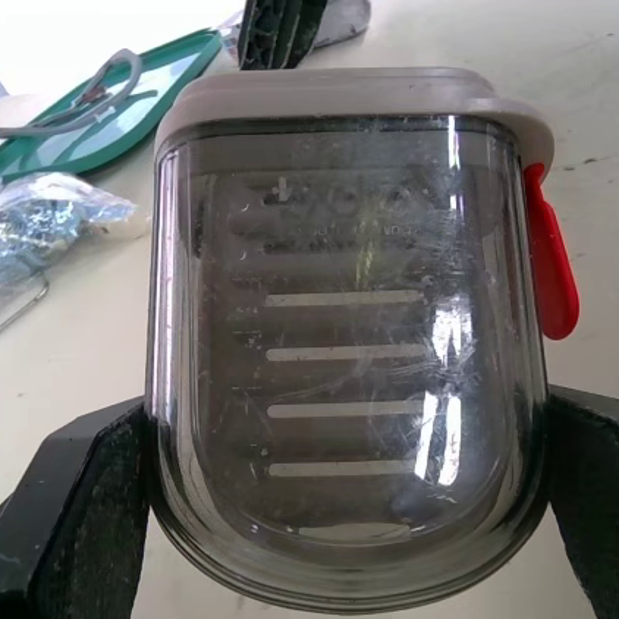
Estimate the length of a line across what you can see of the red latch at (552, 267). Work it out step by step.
Physical size ≈ 3.1 cm
Opposite edges: (540, 165), (562, 340)
Apparent size = sqrt((562 - 540)^2 + (340 - 165)^2) = 176 px
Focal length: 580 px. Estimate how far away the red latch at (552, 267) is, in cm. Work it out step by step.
Distance from the camera = focal length * physical size / apparent size = 580 * 3.1 / 176 = 10.2 cm
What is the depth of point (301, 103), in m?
0.09
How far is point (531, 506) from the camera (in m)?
0.09
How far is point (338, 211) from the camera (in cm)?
9.3
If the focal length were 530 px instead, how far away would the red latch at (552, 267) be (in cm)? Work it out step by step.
Distance from the camera = focal length * physical size / apparent size = 530 * 3.1 / 176 = 9.3 cm
